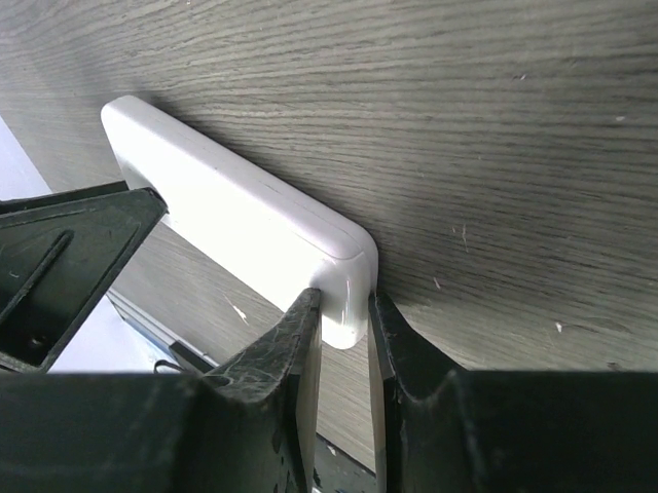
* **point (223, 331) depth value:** 321 mm
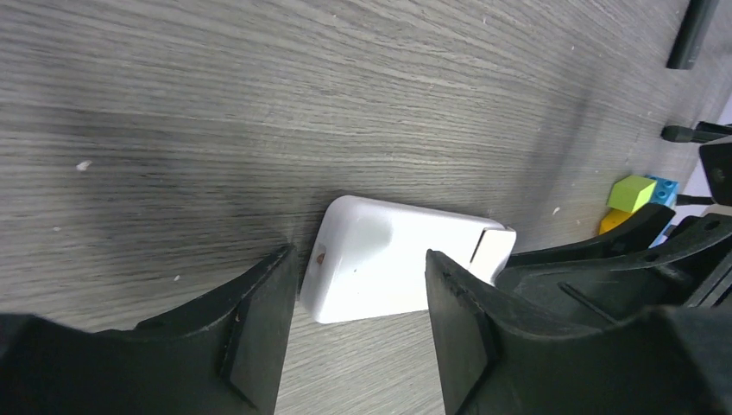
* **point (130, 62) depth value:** 96 mm
